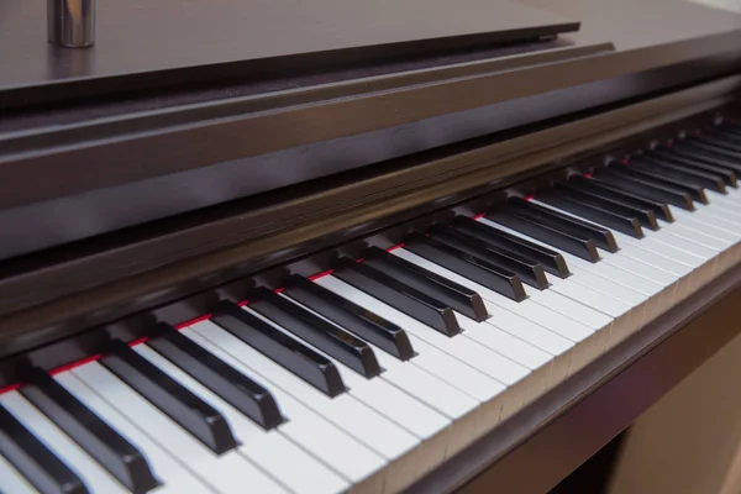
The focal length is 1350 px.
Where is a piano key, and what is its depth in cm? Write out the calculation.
Location: (456, 348)
Edges: (325, 277), (535, 393)
Size in pixels = √((535 - 325)² + (393 - 277)²) = 240 px
Physical size ≈ 13.0 cm
Depth = focal length × physical size / size in pixels = 1350 × 13.0 / 240 = 73.1 cm
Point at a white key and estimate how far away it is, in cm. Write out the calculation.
Location: (316, 399)
Edges: (193, 325), (408, 451)
Size in pixels = √((408 - 193)² + (451 - 325)²) = 249 px
Physical size ≈ 12.2 cm
Depth = focal length × physical size / size in pixels = 1350 × 12.2 / 249 = 66.1 cm
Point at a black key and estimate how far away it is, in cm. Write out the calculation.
Location: (89, 431)
Edges: (27, 377), (153, 488)
Size in pixels = √((153 - 27)² + (488 - 377)²) = 168 px
Physical size ≈ 7.6 cm
Depth = focal length × physical size / size in pixels = 1350 × 7.6 / 168 = 61.1 cm
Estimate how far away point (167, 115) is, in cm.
67.2
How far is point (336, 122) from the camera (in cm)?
75.7
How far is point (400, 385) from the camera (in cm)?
69.2
